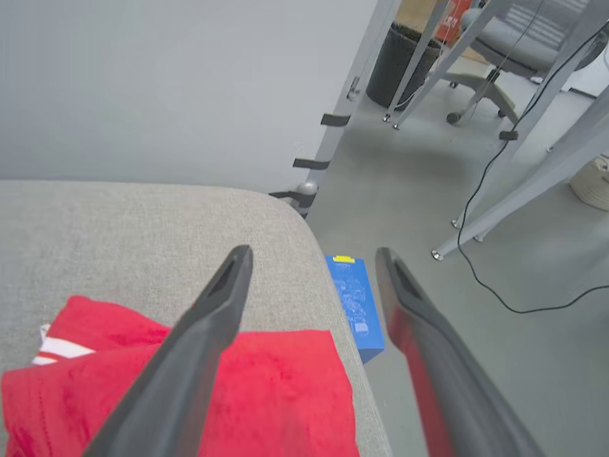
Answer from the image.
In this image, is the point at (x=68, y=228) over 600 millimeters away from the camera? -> No.
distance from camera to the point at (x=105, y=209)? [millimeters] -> I'd say 306 millimeters.
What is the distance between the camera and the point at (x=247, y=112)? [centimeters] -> Depth: 45.8 centimeters.
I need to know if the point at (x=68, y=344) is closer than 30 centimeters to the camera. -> Yes.
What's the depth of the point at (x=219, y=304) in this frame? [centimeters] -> Looks like 8.2 centimeters.
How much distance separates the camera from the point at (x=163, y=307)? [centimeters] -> Somewhere near 25.7 centimeters.
